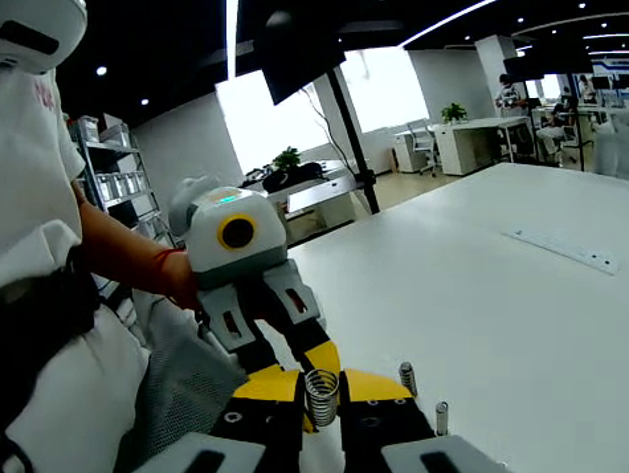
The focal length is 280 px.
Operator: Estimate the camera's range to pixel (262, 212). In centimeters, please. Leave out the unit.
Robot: 20.0
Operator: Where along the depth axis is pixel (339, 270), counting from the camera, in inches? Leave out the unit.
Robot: 25.5
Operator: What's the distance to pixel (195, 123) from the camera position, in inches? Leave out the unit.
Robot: 161.9
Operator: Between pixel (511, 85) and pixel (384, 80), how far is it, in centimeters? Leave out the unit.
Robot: 241.9
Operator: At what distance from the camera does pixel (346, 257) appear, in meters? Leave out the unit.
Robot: 0.702
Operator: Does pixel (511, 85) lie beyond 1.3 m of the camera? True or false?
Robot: true
